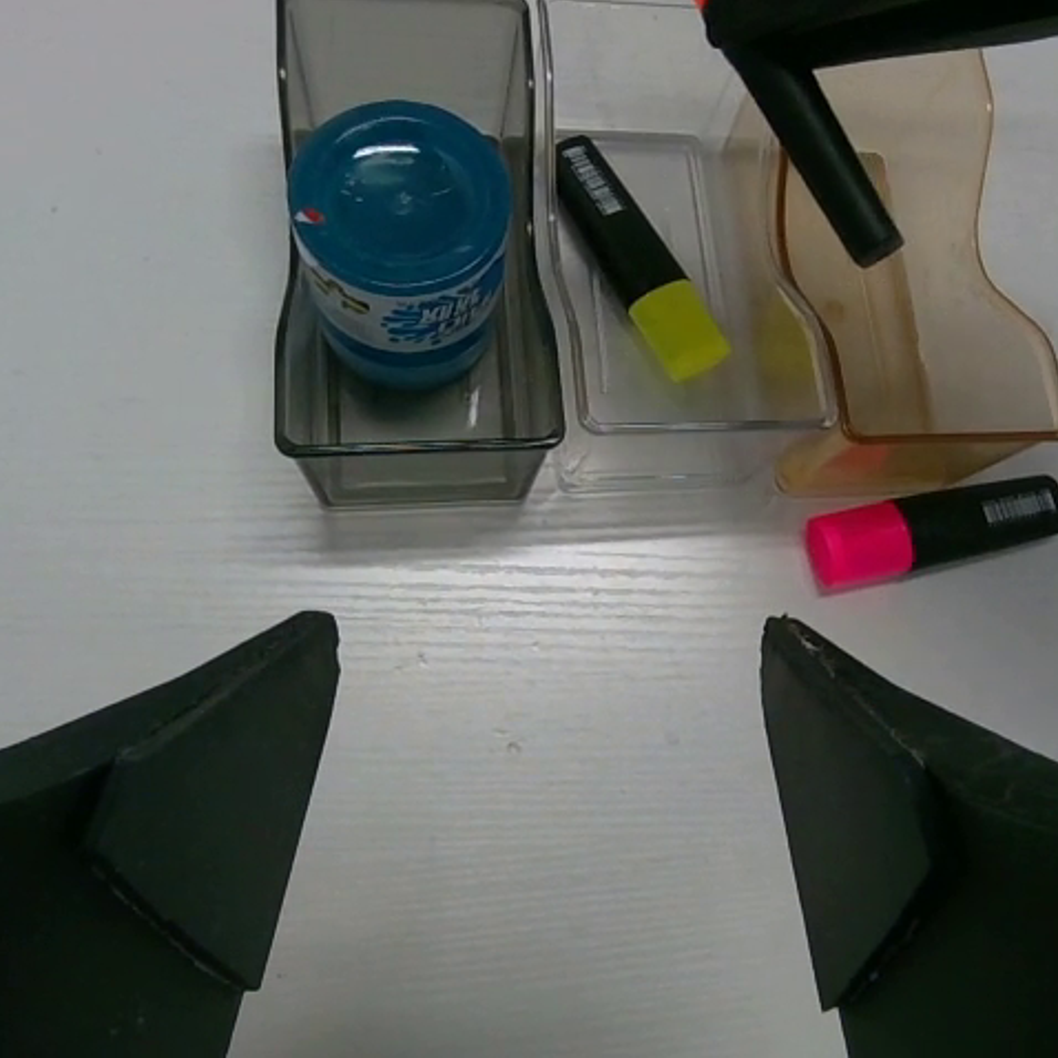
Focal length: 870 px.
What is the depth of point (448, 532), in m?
0.30
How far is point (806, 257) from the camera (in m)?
0.35
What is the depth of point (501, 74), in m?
0.30
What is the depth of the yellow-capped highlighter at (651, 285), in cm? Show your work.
True size ≈ 10.5 cm
Opposite edges: (560, 142), (705, 370)
Size in pixels = sqrt((705 - 560)^2 + (370 - 142)^2) = 270 px
Distance from the camera = focal length * true size / size in pixels = 870 * 10.5 / 270 = 33.8 cm
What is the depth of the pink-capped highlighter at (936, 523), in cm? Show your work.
True size ≈ 2.6 cm
Opposite edges: (930, 494), (945, 563)
Size in pixels = sqrt((945 - 930)^2 + (563 - 494)^2) = 71 px
Distance from the camera = focal length * true size / size in pixels = 870 * 2.6 / 71 = 31.9 cm
